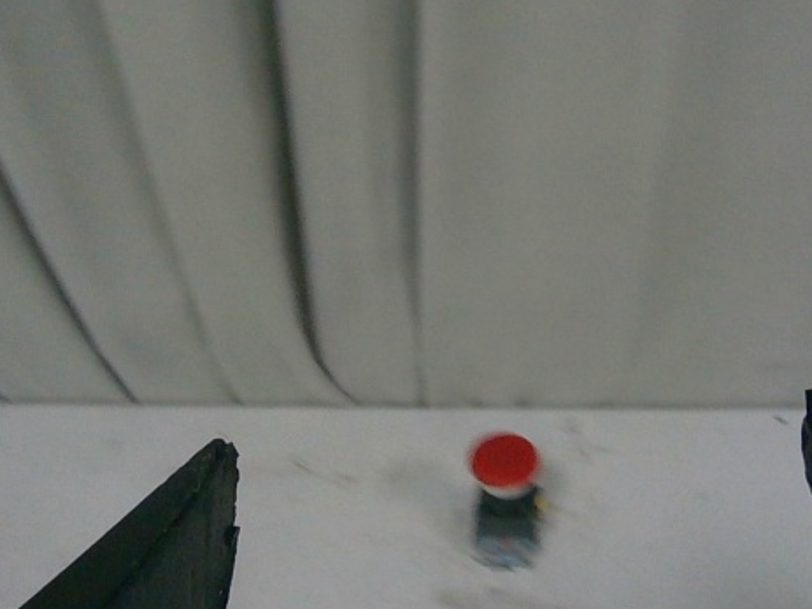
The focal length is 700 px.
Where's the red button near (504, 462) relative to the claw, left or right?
Right.
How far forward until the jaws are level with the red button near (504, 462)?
0.198 m.
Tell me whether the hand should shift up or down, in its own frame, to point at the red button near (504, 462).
Down.
